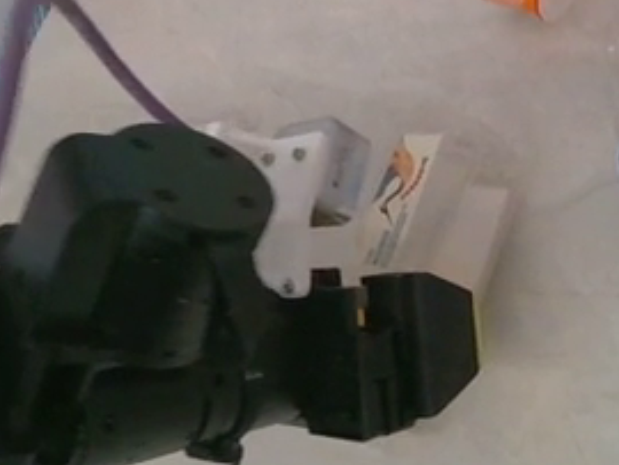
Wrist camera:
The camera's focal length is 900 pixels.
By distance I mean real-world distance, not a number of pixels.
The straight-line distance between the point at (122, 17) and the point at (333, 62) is twenty-six centimetres.
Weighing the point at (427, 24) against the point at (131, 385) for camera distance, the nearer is the point at (131, 385).
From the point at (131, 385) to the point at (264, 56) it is thirty-nine centimetres.
